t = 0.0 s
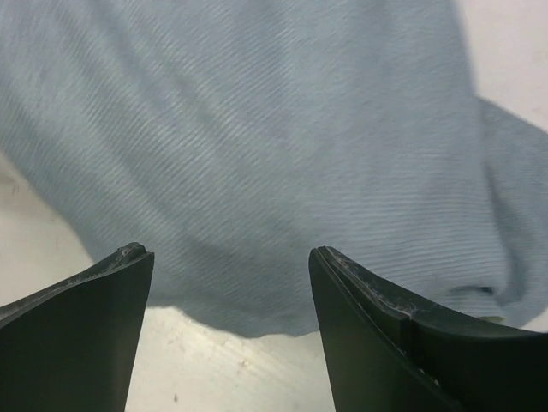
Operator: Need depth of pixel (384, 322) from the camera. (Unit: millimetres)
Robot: 81 millimetres
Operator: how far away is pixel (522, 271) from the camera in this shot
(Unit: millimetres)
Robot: 307 millimetres
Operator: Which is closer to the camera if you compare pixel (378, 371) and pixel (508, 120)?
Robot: pixel (378, 371)
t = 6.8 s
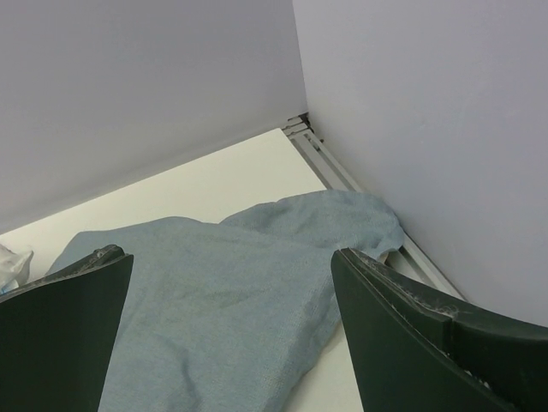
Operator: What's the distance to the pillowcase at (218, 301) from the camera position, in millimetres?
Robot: 475 millimetres
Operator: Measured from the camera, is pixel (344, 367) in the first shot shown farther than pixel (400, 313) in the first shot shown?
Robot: yes
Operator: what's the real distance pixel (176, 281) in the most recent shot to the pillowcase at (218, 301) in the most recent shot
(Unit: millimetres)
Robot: 68 millimetres
